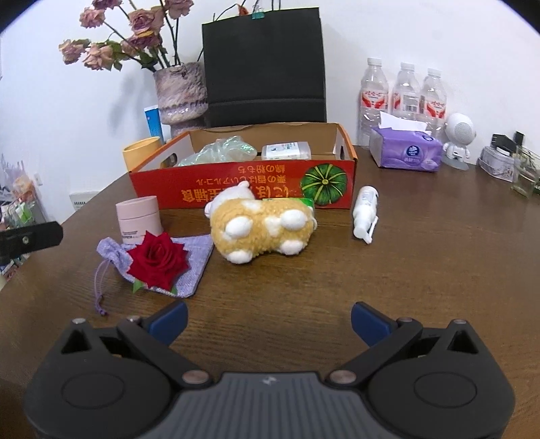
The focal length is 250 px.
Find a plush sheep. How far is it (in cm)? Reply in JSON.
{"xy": [260, 226], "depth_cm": 23.5}
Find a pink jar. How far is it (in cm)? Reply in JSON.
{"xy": [138, 220], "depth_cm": 27.0}
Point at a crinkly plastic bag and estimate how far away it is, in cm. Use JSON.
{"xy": [226, 152], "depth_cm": 42.0}
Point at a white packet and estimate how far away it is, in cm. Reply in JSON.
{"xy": [287, 151], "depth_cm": 40.4}
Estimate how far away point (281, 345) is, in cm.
18.4
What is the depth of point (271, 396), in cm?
4.9
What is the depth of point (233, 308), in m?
0.216
